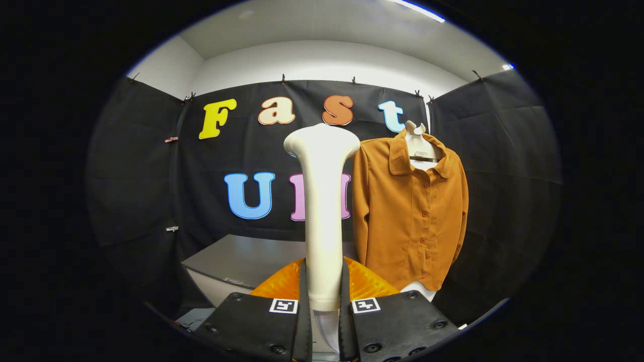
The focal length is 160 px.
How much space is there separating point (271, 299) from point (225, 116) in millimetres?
1169

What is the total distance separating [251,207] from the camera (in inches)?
35.41

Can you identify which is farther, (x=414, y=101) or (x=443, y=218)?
(x=414, y=101)

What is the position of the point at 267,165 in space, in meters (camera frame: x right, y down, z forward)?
(-0.335, -0.146, 0.905)

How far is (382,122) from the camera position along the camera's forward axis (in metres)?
1.014

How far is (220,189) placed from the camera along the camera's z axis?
86.2 cm

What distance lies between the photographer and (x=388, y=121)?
1022 mm

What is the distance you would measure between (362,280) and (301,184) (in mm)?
865

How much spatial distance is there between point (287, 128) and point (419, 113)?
3.470 feet

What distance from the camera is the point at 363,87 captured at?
98.5 centimetres

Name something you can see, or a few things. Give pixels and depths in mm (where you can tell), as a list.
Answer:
- hanger (420,146)
- garment steamer (322,201): 131 mm

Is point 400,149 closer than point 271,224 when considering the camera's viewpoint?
Yes

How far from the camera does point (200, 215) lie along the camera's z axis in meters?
0.845

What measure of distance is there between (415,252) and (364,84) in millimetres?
1262

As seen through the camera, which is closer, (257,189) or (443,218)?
(443,218)

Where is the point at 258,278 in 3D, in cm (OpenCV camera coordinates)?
(-16.9, 26.4, 33.0)

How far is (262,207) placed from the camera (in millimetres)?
909

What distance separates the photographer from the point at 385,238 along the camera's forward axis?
0.417 meters
